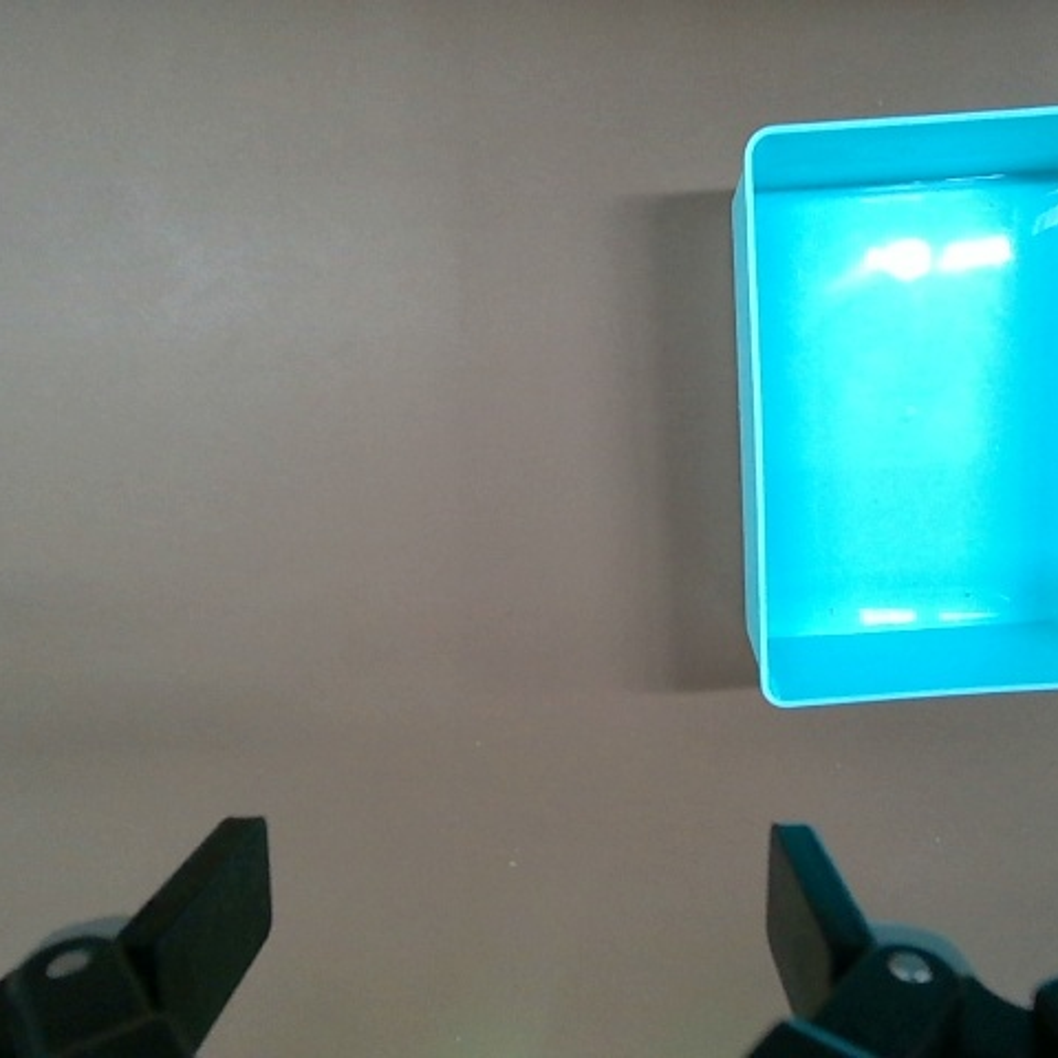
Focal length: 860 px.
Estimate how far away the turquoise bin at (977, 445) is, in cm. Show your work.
Physical size ~ 32.7 cm
Edges: (966, 115), (986, 692)
Size in the image = sqrt((986 - 966)**2 + (692 - 115)**2) = 577 px
Distance = focal length * physical size / size in the image = 860 * 32.7 / 577 = 48.7 cm
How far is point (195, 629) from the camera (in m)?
0.599
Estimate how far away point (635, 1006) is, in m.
0.651
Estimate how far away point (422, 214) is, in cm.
55.0
